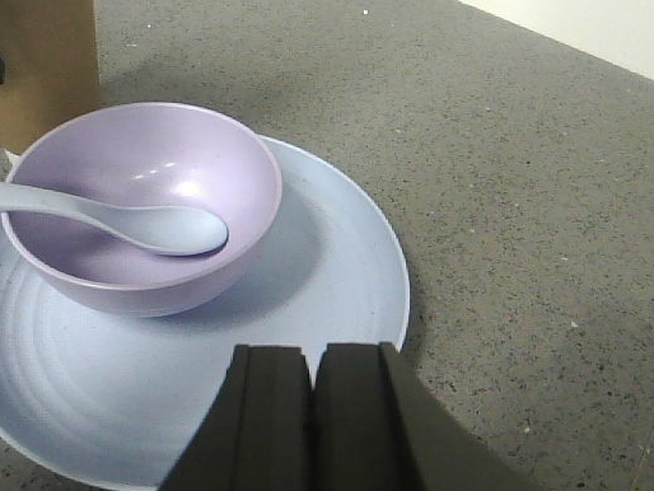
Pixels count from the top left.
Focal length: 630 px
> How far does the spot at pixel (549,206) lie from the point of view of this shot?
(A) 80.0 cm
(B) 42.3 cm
B
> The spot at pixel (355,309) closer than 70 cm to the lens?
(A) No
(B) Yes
B
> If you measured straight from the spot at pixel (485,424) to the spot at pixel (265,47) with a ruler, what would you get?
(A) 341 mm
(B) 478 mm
A
